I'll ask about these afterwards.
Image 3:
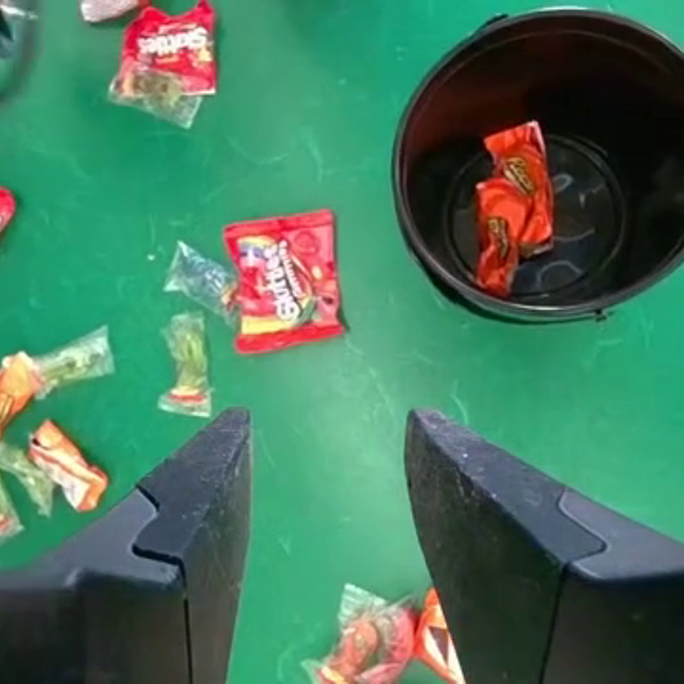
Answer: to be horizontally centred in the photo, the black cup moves left.
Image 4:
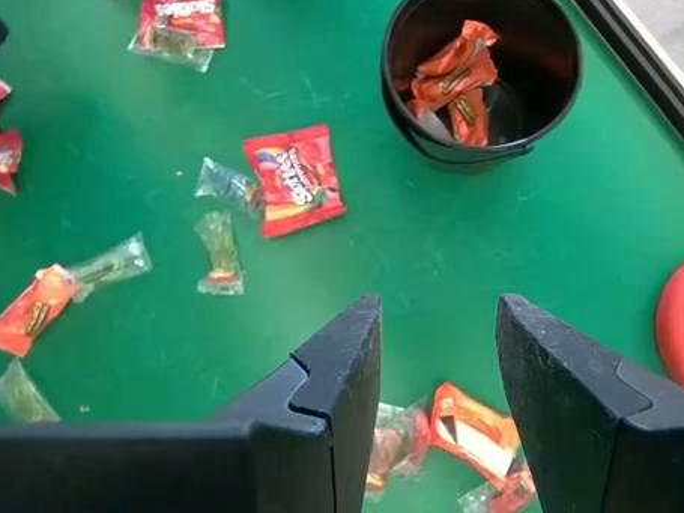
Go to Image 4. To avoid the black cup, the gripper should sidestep left.
